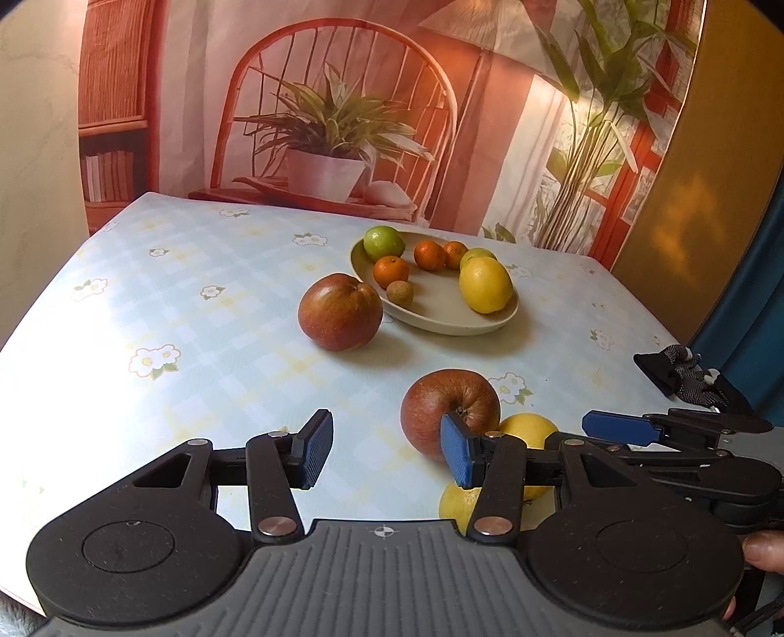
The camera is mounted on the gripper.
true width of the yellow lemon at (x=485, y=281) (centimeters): 5
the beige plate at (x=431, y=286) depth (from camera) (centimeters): 42
